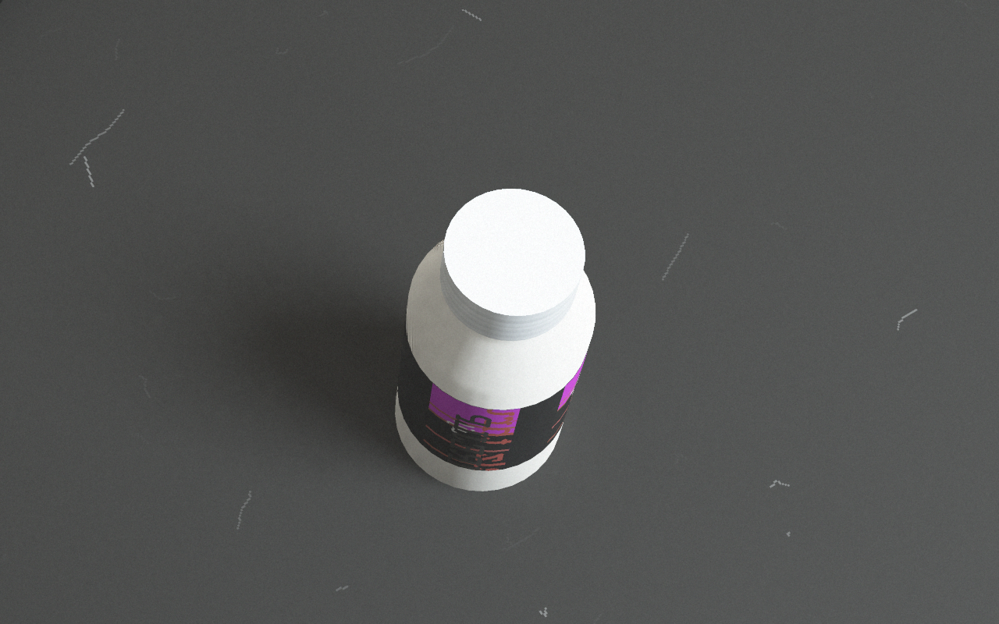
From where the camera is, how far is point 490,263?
419 mm

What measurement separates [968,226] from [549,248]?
166 millimetres

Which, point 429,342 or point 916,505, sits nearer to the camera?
point 429,342

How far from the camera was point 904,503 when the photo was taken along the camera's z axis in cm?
50.5

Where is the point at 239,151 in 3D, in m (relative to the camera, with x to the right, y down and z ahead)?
(-0.069, -0.043, 0.529)

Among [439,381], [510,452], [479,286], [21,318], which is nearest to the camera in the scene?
[479,286]

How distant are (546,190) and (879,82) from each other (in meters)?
0.102

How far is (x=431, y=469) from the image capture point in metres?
0.492

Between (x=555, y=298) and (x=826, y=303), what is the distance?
0.132 m

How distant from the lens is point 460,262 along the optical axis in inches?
16.48

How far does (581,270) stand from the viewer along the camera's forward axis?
1.380 ft

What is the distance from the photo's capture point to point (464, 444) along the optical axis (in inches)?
18.40

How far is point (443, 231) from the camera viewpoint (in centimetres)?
52.5

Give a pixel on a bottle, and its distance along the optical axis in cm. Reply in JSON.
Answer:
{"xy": [494, 341], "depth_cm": 42.8}

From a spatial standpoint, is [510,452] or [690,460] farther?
[690,460]

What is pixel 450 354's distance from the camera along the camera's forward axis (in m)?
0.435

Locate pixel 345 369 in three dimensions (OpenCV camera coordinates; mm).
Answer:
(-39, 15, 506)

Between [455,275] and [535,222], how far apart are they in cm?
2.2
